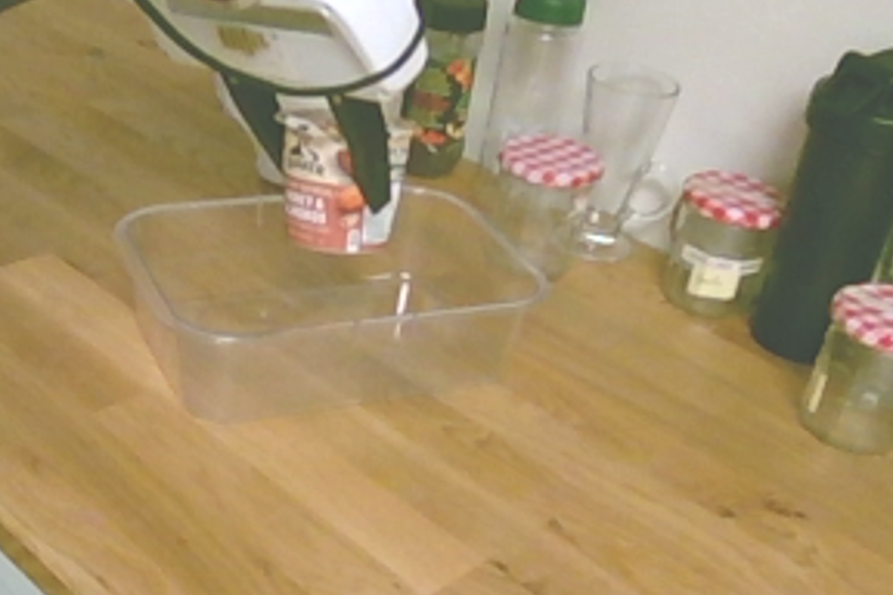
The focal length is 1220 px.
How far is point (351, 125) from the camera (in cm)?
71.0
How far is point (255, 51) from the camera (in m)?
0.705
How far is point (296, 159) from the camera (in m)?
0.798
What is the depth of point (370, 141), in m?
0.724
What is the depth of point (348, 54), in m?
0.648
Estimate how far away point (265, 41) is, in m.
0.692
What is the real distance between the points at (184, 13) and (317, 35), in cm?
11.3
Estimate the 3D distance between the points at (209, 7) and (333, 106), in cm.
9.2
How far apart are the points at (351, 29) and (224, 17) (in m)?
0.110
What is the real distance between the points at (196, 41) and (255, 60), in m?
0.050
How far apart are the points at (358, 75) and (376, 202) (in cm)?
11.3
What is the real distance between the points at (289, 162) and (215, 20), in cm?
11.3
